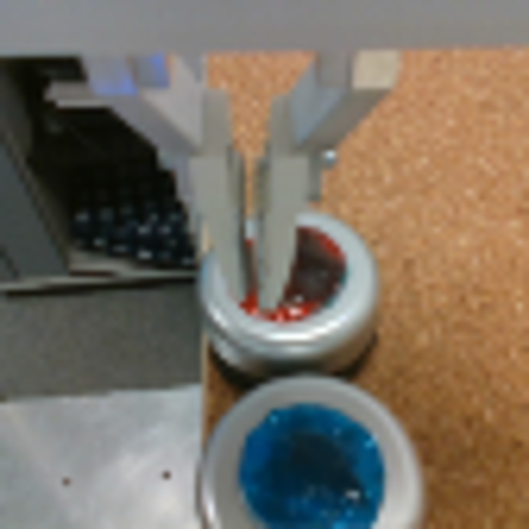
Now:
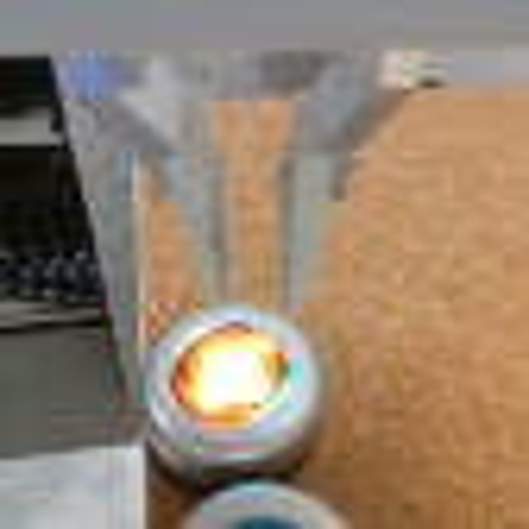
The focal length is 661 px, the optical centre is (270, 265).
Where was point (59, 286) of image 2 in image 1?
[153, 247]
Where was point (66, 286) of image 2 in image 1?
[159, 246]
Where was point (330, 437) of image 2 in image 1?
[390, 348]
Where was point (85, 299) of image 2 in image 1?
[176, 260]
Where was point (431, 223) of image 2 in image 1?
[510, 141]
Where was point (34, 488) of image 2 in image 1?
[123, 421]
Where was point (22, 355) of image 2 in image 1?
[118, 311]
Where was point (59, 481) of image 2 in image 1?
[146, 417]
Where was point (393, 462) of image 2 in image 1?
[455, 374]
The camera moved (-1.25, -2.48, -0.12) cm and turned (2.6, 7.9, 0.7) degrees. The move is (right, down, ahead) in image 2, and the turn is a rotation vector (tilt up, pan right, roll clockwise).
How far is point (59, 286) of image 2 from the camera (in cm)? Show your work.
Same point in image 1: (153, 247)
Lens distortion: small
Corrected for the turn = (153, 247) rotated by (-2.6, -7.9, -0.7) degrees = (56, 279)
Shift in y = 279 - 286 = -7 px, too small to triangulate
Depth ~ 194.1 cm
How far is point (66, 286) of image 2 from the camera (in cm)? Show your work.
Same point in image 1: (159, 246)
Lens distortion: small
Corrected for the turn = (159, 246) rotated by (-2.6, -7.9, -0.7) degrees = (62, 278)
Shift in y = 278 - 286 = -8 px, too small to triangulate
Depth ~ 194.2 cm
